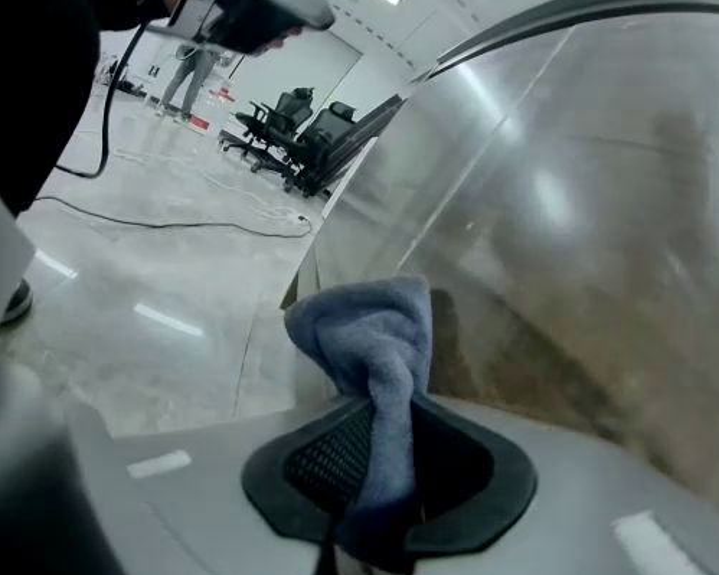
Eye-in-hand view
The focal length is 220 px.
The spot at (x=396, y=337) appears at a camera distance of 11 cm.
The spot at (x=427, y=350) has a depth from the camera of 10 cm.
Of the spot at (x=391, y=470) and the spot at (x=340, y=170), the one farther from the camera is the spot at (x=340, y=170).
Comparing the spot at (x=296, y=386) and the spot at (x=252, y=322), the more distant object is the spot at (x=252, y=322).
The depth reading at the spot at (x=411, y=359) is 10 cm.
